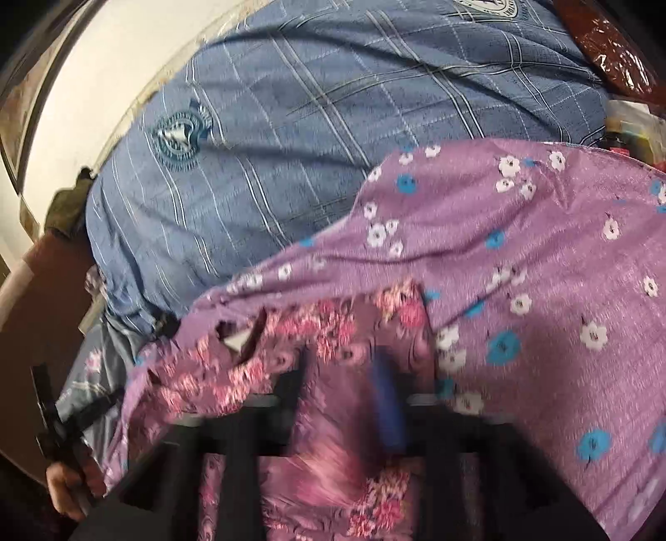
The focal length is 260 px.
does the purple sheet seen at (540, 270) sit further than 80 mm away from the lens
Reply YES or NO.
YES
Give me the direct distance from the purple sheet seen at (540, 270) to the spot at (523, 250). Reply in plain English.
My estimate is 22 mm.
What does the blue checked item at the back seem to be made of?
Woven fabric
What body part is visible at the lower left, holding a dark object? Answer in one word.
Hand
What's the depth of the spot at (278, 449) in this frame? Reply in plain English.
Somewhere near 73 mm.
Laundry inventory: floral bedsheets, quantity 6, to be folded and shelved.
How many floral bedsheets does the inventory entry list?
The inventory entry lists 6 floral bedsheets.
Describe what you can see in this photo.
Several pieces of cloth are heaped and spread out, including one with a flower print on a purple background and a darker one with pink and red flowers. Behind them is a large bulging blue bundle with pale checked lines and a round emblem. Blurry dark gripper parts show at the bottom, and a hand holding a dark object is at the lower left.
